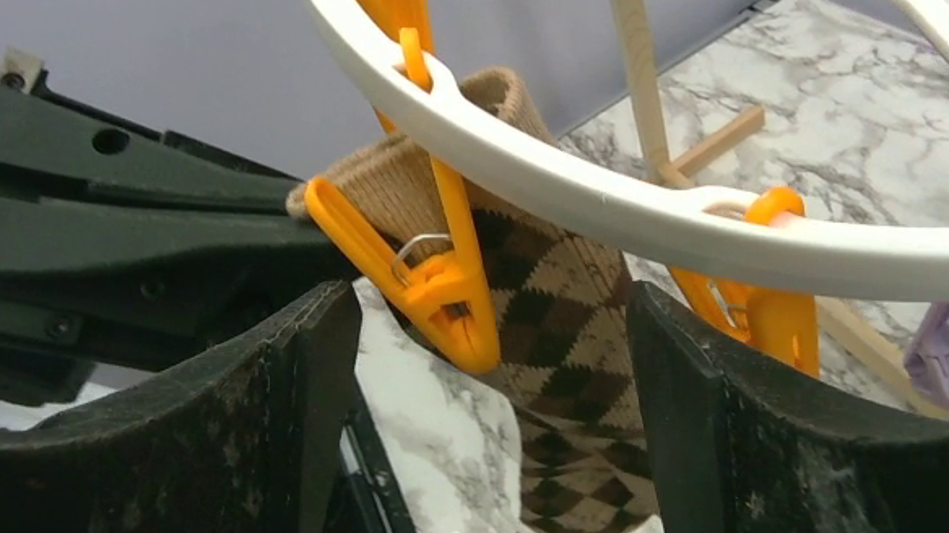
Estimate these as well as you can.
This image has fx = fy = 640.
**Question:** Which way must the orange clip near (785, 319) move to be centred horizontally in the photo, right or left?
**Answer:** left

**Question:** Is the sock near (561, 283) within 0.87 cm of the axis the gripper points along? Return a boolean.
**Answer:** False

